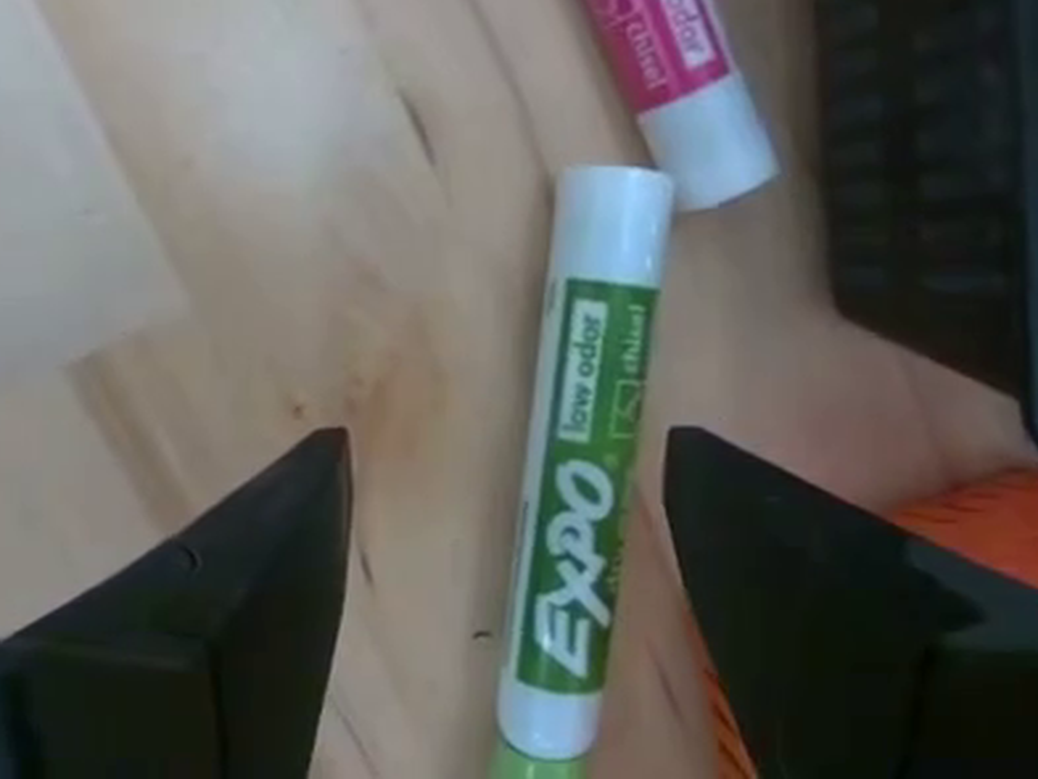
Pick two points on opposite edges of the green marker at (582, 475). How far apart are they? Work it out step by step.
True size ≈ 1.6 cm
Endpoints: (526, 468), (628, 481)
Size in pixels = √((628 − 526)² + (481 − 468)²) = 103 px
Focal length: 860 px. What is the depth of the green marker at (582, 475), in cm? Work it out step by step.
Depth = focal length × true size / size in pixels = 860 × 1.6 / 103 = 13.4 cm
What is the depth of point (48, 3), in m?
0.124
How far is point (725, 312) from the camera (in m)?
0.155
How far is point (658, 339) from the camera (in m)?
0.152
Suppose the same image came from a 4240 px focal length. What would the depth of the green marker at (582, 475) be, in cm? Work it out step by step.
Depth = focal length × true size / size in pixels = 4240 × 1.6 / 103 = 65.9 cm
